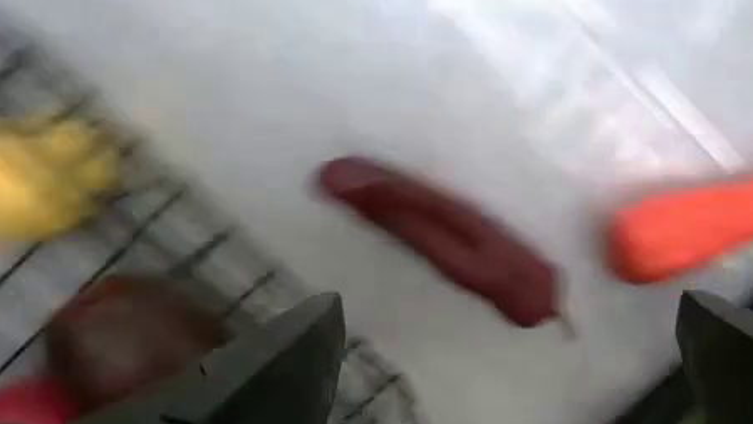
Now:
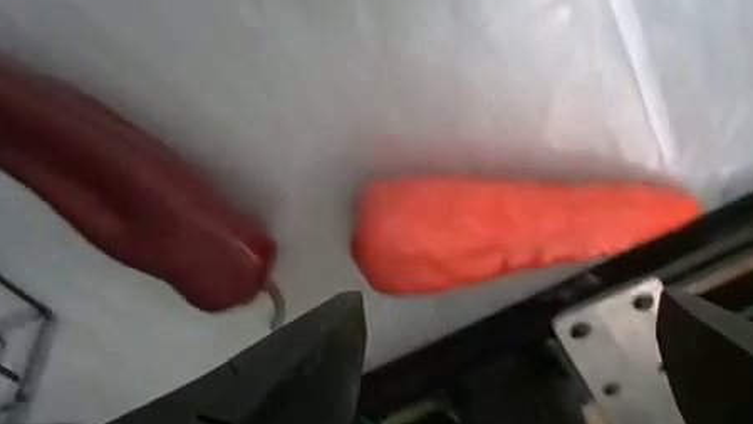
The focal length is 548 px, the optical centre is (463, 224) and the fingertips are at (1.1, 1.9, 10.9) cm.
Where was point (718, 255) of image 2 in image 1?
out of view
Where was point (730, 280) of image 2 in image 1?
out of view
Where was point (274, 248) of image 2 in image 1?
[558, 271]
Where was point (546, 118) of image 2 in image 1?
[715, 139]
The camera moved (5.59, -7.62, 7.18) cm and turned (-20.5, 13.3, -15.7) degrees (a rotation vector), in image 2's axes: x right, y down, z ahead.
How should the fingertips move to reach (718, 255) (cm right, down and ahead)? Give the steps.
Same point in image 1: out of view, so can't triangulate
Depth by eye: about 23.8 cm
Right of the camera = (x - centre x) * depth / focal length = (718 - 463) * 23.8 / 548 = 11.1 cm
Down from the camera = (y - centre y) * depth / focal length = (255 - 224) * 23.8 / 548 = 1.3 cm
From the fingertips = (right, down, depth) - fingertips = (11.1, 1.3, 23.8) - (1.1, 1.9, 10.9) = (10.0, -0.6, 12.9) cm
Between the fingers? no
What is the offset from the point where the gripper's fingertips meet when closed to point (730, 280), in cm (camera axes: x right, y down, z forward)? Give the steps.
Same point in image 1: out of view, so can't triangulate
Depth by eye: about 26.0 cm
Right of the camera = (x - centre x) * depth / focal length = (730 - 463) * 26.0 / 548 = 12.7 cm
Down from the camera = (y - centre y) * depth / focal length = (280 - 224) * 26.0 / 548 = 2.7 cm
From the fingertips = (right, down, depth) - fingertips = (12.7, 2.7, 26.0) - (1.1, 1.9, 10.9) = (11.6, 0.8, 15.1) cm
Between the fingers? no
